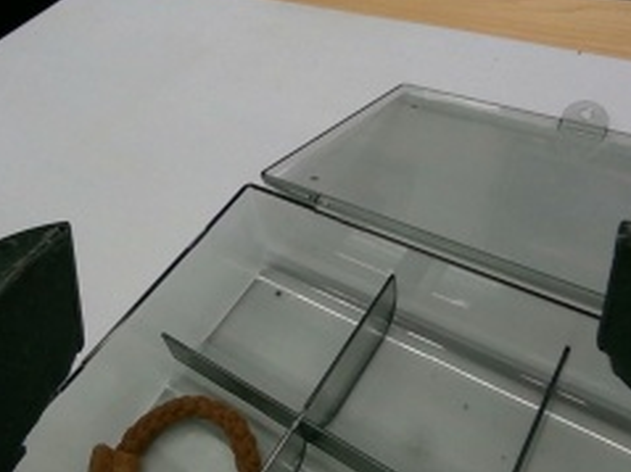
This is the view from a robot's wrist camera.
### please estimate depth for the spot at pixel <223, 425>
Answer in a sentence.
The photo places the spot at pixel <223, 425> at a depth of 19.4 cm.

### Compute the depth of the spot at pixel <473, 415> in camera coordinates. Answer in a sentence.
The photo places the spot at pixel <473, 415> at a depth of 19.0 cm.

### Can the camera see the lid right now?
Yep.

